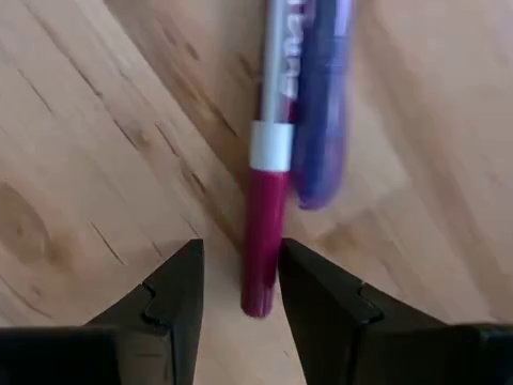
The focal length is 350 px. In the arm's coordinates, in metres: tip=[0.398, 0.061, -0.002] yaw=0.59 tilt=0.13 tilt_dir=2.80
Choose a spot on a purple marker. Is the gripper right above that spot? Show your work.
Purple marker: at (320, 142)
Spot straight below the gripper: (245, 252)
Gap right in the image ≈ 0.020 m
Gap up in the image ≈ 0.035 m
Image right, in the arm's axes = (cos(yaw), sin(yaw)) = (cos(0.59), sin(0.59)) = (0.831, 0.556)
Image up, in the arm's axes = (-sin(yaw), cos(yaw)) = (-0.556, 0.831)
Move = gap right × image right + gap up × image up = 0.020 × (0.831, 0.556) + 0.035 × (-0.556, 0.831) = (-0.003, 0.040) m
New position = tip + move = (0.398, 0.061) + (-0.003, 0.040) = (0.395, 0.101) m
Length of the move = √((-0.003)² + 0.040²) = 0.040 m
Lined up (within 0.02 m)? 0.040 ≥ 0.02, so no
